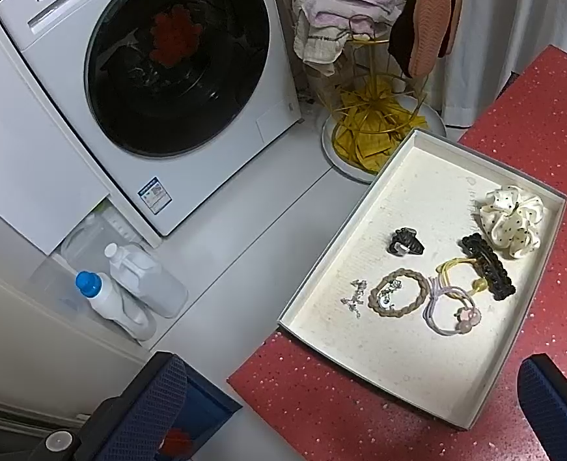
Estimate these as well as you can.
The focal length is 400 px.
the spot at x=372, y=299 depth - 396 mm
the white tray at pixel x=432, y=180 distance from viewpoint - 457 mm
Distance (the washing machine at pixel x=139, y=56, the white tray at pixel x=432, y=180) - 654 mm
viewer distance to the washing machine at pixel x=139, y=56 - 762 mm
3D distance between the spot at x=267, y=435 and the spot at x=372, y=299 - 651 mm
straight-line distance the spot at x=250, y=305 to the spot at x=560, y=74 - 887 mm
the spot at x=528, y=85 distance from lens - 515 mm
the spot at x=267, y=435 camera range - 875 mm
